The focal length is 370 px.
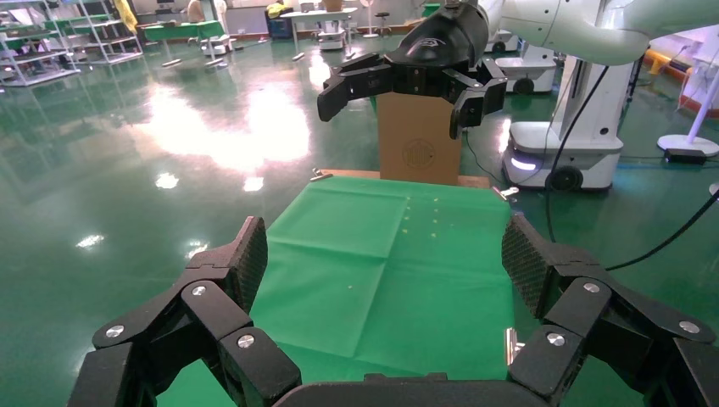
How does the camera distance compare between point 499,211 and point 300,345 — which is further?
point 499,211

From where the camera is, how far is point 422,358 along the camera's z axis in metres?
0.618

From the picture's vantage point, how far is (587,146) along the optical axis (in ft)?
6.588

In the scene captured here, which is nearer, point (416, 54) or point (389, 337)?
point (416, 54)

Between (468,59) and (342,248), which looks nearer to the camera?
(468,59)

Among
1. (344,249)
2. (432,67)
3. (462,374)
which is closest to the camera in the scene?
(432,67)

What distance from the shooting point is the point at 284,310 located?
70.7 centimetres

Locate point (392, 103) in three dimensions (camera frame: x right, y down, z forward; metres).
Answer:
(0.146, -0.483, 1.696)

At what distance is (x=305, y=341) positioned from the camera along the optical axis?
649 mm

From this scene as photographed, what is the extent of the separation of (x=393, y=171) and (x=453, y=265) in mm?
1138

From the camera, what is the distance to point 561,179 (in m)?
2.140

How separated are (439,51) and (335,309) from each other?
518mm

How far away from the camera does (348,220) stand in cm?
94.7

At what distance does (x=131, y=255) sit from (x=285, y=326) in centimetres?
179.5

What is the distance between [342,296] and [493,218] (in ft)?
1.514

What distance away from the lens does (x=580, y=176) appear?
2.114 metres

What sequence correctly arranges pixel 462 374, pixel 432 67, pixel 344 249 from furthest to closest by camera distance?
pixel 344 249 > pixel 462 374 > pixel 432 67

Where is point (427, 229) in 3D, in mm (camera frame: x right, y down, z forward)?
(167, 53, 914)

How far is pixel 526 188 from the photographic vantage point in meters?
2.247

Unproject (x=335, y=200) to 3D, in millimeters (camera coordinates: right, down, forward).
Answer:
(-69, -21, 1022)

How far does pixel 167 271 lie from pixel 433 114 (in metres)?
1.586

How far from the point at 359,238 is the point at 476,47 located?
58.6 centimetres

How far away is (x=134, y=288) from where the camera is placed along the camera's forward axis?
1.850 m
